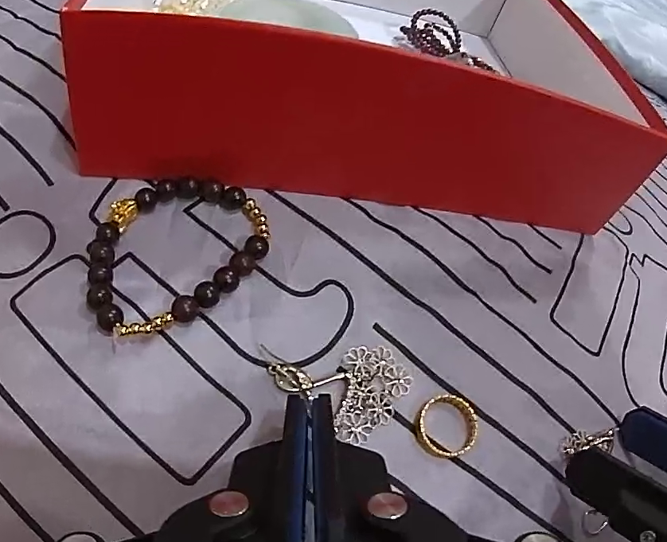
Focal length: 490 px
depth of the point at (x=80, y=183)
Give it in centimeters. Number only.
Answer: 15.3
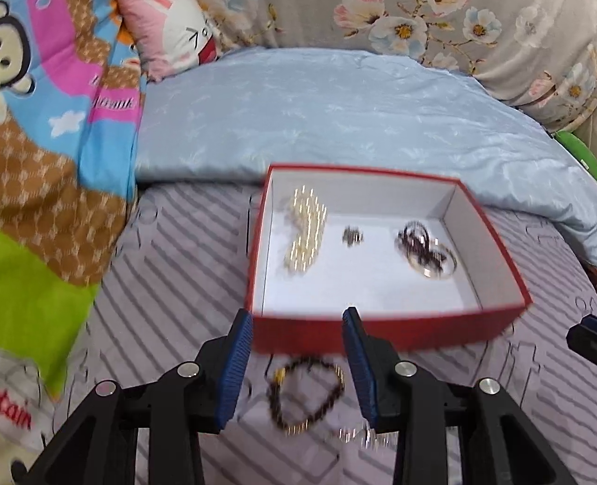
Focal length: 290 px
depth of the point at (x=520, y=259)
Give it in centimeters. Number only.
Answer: 30.2
